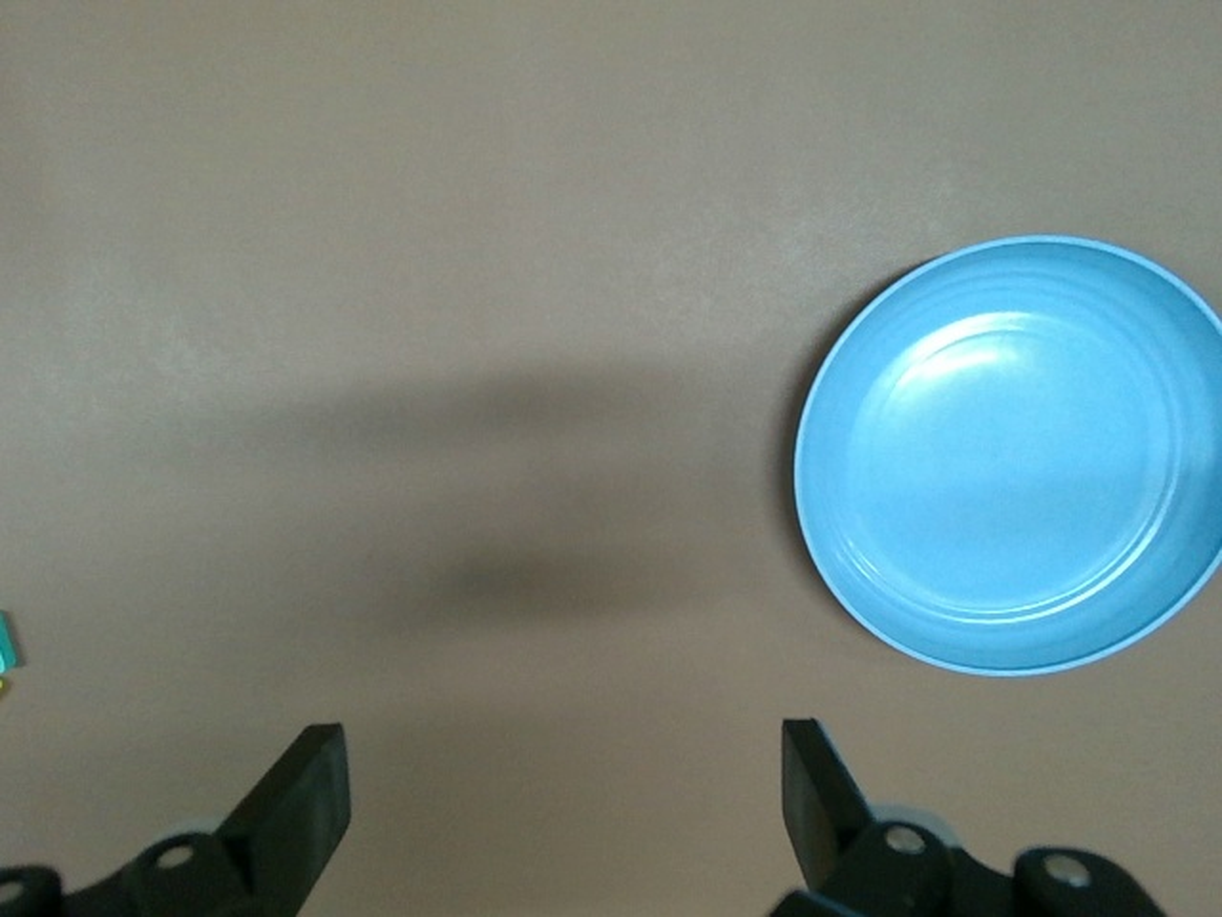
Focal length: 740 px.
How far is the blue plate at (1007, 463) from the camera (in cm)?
33.2
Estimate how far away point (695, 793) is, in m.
0.387
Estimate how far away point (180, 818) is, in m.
0.413
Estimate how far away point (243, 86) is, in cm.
34.3
